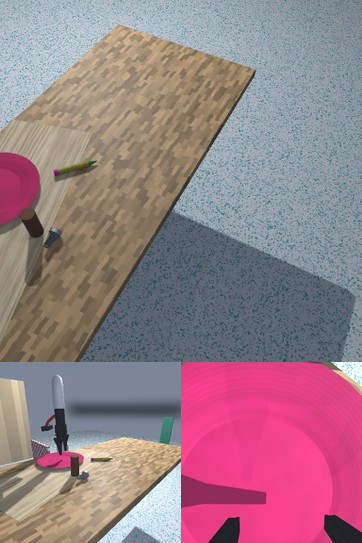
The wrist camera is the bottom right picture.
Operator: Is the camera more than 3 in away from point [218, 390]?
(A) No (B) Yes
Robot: B
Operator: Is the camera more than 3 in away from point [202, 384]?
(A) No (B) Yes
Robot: B
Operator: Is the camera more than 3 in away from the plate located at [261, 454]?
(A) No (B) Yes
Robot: B
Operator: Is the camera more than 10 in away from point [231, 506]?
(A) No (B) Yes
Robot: A
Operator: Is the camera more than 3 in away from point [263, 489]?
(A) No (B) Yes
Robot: B
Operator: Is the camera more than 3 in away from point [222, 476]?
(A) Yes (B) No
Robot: A
